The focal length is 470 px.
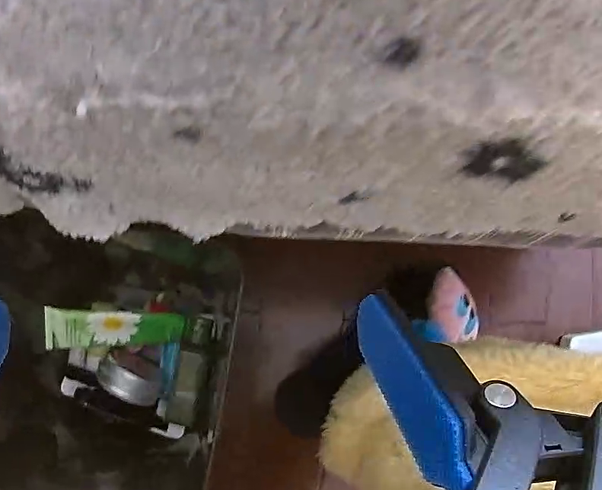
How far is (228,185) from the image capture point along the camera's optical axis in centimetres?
16.9

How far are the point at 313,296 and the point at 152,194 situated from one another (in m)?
0.280

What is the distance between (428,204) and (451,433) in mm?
118

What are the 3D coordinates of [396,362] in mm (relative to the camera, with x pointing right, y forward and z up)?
(22, 104, -27)

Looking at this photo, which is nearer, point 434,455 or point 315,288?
point 434,455

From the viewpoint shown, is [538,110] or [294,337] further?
[294,337]

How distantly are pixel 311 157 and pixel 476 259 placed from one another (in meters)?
0.367

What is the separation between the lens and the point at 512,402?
0.263 ft

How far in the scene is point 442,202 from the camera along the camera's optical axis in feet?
0.591

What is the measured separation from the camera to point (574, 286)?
49.8cm

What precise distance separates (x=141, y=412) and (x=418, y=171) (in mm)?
356

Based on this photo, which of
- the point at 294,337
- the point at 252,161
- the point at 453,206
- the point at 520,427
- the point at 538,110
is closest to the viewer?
the point at 520,427

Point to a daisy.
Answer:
[116,328]

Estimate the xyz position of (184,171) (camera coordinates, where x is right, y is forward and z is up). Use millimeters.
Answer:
(-41, 159, 26)

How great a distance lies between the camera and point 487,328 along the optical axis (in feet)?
1.510

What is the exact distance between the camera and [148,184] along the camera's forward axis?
170 millimetres

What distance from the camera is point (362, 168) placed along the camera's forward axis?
0.510ft

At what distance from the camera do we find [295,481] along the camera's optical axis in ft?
1.436
